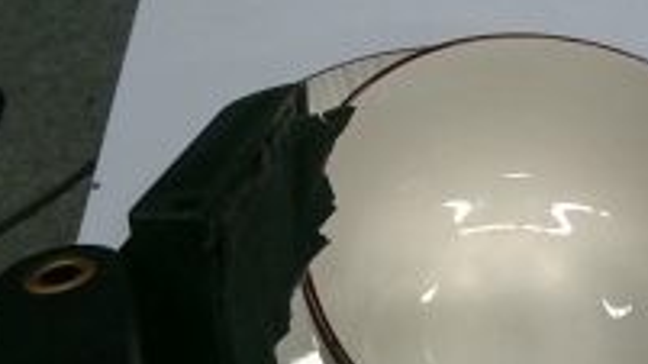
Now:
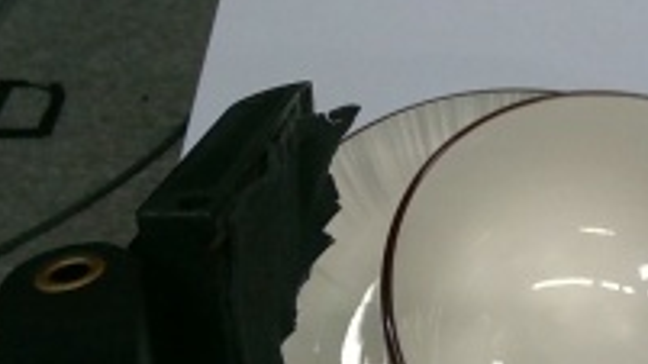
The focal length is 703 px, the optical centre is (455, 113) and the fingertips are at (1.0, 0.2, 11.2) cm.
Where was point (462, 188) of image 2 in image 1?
[393, 136]
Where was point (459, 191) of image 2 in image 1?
[388, 139]
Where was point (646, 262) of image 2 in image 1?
[575, 204]
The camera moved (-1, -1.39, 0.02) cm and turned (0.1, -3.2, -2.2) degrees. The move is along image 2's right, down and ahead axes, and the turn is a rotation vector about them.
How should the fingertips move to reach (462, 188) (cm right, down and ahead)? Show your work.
Match in image 1: (393, 136)
Lens distortion: small
With the camera's turn undone = (393, 136) rotated by (-0.1, 3.2, 2.2) degrees = (432, 136)
Disparity in y = 136 - 188 = -52 px
Pixels from centre = 136 - 113 = 23 px
Depth = (focal length · move down - pixels from centre · move ahead) / disparity = (703 · (-1.39) - 23 · 0.02) / (-52) = (-977.17 - 0.46) / (-52) = -977.63 / (-52) = 18.8 cm
Right of the camera = (x - centre x) · depth / focal length = (462 - 455) · 18.8 / 703 = 0.2 cm
Down from the camera = (y - centre y) · depth / focal length = (188 - 113) · 18.8 / 703 = 2.0 cm
From the fingertips = (right, down, depth) - fingertips = (0.2, 2.0, 18.8) - (1.0, 0.2, 11.2) = (-0.8, 1.8, 7.6) cm
Between the fingers? no
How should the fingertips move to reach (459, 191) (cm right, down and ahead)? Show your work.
Match in image 1: (388, 139)
Lens distortion: small
With the camera's turn undone = (388, 139) rotated by (-0.1, 3.2, 2.2) degrees = (426, 138)
Disparity in y = 138 - 191 = -53 px
Pixels from centre = 138 - 113 = 25 px
Depth = (focal length · move down - pixels from centre · move ahead) / disparity = (703 · (-1.39) - 25 · 0.02) / (-53) = (-977.17 - 0.5) / (-53) = -977.67 / (-53) = 18.4 cm
Right of the camera = (x - centre x) · depth / focal length = (459 - 455) · 18.4 / 703 = 0.1 cm
Down from the camera = (y - centre y) · depth / focal length = (191 - 113) · 18.4 / 703 = 2.0 cm
From the fingertips = (right, down, depth) - fingertips = (0.1, 2.0, 18.4) - (1.0, 0.2, 11.2) = (-0.9, 1.8, 7.2) cm
Between the fingers? no
